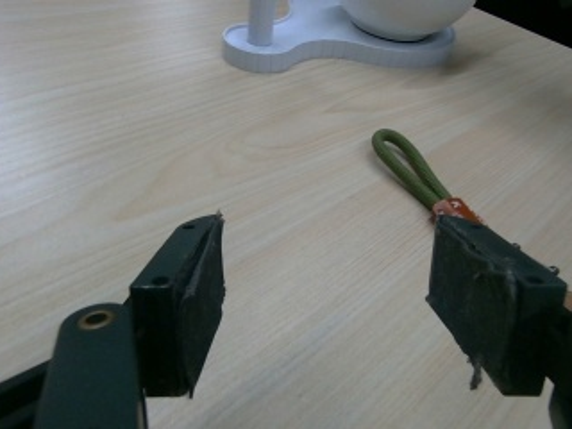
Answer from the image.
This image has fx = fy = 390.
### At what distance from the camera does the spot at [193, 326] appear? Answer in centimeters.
about 7.5 cm

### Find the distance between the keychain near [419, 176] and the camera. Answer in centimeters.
about 22.8 cm

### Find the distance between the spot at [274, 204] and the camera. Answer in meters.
about 0.203 m

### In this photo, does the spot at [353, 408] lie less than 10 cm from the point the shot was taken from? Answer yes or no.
no

